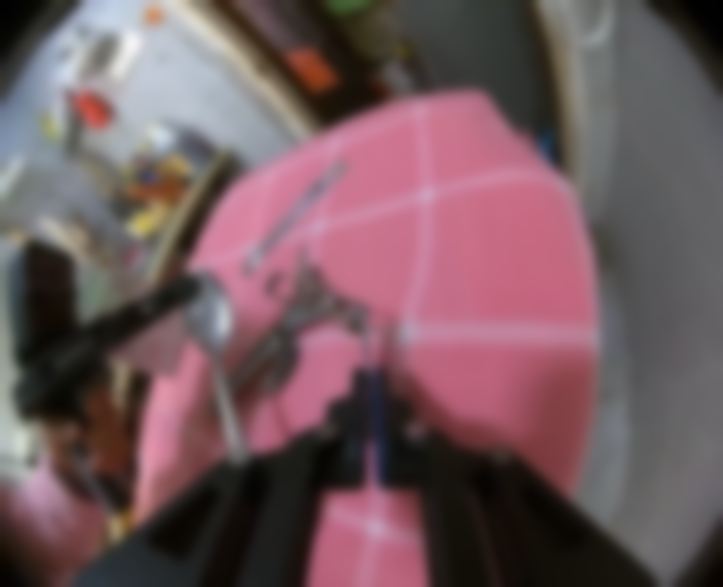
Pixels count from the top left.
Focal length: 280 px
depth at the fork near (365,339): 13.7 centimetres
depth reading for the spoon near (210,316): 15.9 centimetres
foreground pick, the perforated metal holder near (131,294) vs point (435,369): Point (435,369)
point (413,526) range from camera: 10.0 centimetres
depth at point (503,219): 14.1 centimetres
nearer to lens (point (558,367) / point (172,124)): Point (558,367)
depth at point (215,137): 63.4 centimetres
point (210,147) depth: 66.4 centimetres
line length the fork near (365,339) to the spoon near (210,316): 10.1 centimetres
